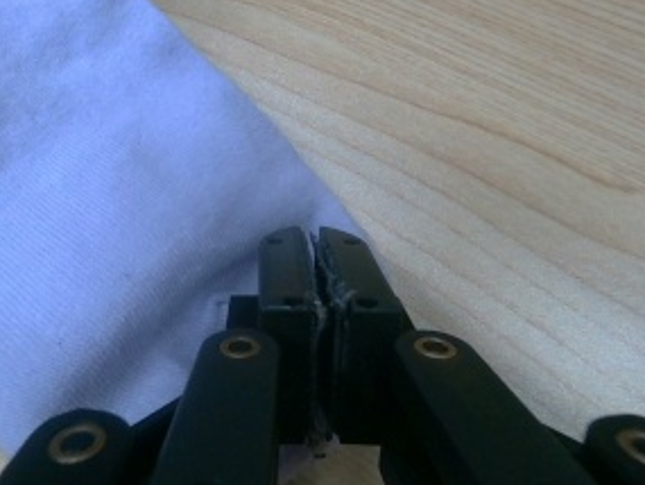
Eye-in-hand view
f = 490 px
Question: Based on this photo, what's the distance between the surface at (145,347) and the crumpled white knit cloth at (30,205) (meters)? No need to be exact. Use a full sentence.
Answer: A straight line from the surface at (145,347) to the crumpled white knit cloth at (30,205) would be 0.04 meters long.

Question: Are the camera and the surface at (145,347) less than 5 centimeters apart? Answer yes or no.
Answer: no

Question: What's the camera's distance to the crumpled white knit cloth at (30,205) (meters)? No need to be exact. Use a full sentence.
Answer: The distance from the camera to the crumpled white knit cloth at (30,205) is 0.10 meters.

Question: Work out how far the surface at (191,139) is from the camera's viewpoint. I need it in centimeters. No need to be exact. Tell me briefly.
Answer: The surface at (191,139) sits 11 centimeters from the camera.

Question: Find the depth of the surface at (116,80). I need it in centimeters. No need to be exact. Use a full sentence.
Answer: The range from the camera to the surface at (116,80) is 12 centimeters.

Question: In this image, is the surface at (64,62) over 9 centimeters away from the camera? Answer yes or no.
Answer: yes

